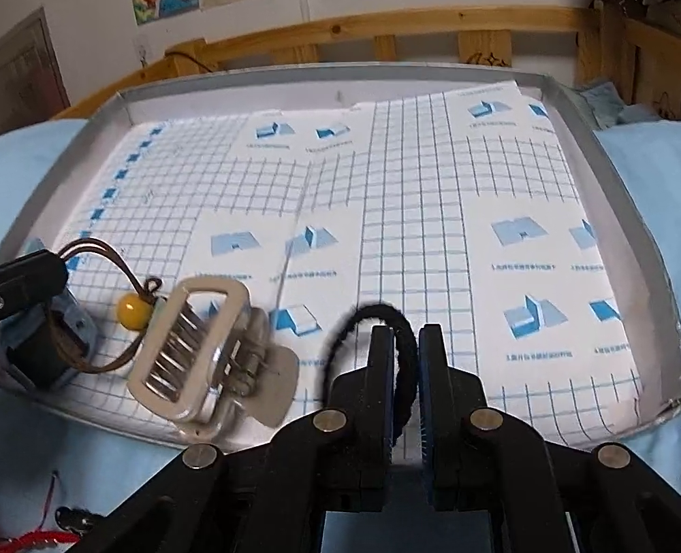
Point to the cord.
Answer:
[96, 247]

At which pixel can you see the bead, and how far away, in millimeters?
[133,309], 184 millimeters

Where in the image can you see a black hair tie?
(354, 324)

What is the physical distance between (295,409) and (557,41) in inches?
36.55

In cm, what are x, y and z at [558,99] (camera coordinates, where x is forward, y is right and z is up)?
(22.8, 14.0, 11.4)

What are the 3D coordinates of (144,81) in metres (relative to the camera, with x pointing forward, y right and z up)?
(0.844, -0.484, 0.442)

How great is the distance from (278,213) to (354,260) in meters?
0.056

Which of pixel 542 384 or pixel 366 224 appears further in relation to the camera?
pixel 366 224

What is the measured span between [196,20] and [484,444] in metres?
1.189

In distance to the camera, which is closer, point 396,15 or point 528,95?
point 528,95

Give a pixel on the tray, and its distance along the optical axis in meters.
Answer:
(627,211), 0.161 meters

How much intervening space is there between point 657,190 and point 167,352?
257mm

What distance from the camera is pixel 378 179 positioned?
8.80 inches

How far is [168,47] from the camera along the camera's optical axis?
1002 millimetres

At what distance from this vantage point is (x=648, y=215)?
178 millimetres

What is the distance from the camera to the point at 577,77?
0.747 metres

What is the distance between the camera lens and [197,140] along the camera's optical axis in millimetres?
276

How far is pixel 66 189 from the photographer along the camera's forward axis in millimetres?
253

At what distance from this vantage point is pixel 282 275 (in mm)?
199

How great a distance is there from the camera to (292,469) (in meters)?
0.067
